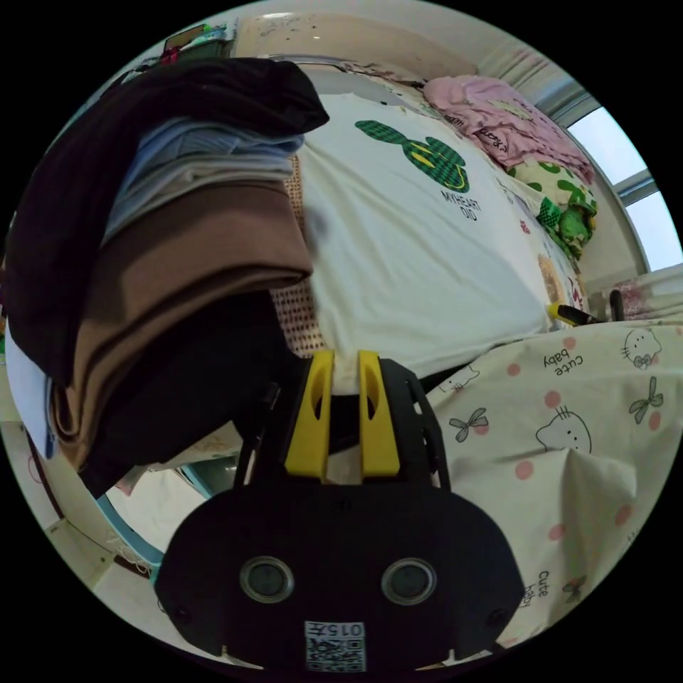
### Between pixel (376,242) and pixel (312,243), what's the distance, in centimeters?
About 8.3cm.

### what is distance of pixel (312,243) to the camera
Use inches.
About 8.7in.

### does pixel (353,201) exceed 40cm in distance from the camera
No.

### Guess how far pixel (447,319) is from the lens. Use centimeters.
About 25.0cm.

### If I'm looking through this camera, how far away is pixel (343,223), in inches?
About 9.2in.

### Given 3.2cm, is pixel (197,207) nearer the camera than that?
No.

